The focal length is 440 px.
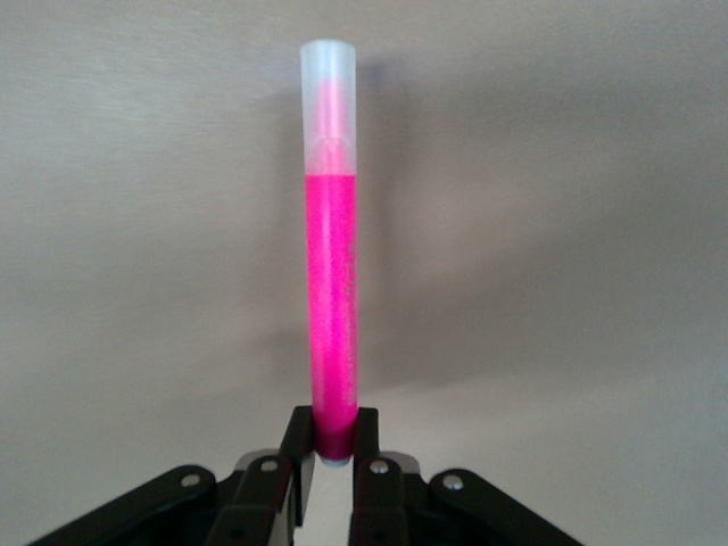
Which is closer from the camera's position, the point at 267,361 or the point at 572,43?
the point at 572,43

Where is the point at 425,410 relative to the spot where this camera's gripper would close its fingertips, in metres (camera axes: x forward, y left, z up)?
(0.042, -0.038, -0.004)

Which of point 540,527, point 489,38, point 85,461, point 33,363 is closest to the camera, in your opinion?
point 540,527

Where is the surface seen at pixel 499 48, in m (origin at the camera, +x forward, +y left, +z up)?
(0.150, -0.046, 0.078)

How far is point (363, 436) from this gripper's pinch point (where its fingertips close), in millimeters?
30

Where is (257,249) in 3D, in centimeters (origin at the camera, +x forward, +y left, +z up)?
(17.6, 4.4, 1.0)

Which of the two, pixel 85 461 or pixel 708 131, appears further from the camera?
pixel 85 461

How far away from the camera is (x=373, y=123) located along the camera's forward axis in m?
0.159

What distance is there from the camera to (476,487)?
10.8 centimetres

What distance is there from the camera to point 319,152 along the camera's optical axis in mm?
126

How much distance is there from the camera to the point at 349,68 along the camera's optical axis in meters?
0.124

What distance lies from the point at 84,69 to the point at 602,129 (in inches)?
7.31

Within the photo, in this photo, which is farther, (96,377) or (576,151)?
(96,377)

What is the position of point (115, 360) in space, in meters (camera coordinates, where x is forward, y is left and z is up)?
(0.195, 0.112, -0.038)

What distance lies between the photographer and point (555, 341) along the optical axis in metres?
0.193

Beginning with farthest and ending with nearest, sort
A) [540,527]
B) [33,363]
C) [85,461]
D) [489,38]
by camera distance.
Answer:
1. [85,461]
2. [33,363]
3. [489,38]
4. [540,527]

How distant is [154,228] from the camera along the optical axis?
0.173 m

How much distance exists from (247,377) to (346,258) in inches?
3.80

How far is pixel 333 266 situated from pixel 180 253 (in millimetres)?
80

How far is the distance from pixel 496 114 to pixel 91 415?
222 mm

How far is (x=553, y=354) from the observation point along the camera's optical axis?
195 millimetres

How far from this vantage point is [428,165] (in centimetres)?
16.5

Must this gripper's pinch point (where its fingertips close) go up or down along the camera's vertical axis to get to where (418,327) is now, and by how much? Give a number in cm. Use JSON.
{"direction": "up", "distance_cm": 3.7}

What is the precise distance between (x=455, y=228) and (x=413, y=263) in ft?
0.071

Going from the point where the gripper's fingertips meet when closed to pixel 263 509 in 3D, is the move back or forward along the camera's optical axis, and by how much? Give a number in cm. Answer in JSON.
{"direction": "back", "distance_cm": 6.8}

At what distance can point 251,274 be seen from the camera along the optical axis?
0.180 meters

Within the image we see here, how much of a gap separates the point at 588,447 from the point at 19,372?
270 mm
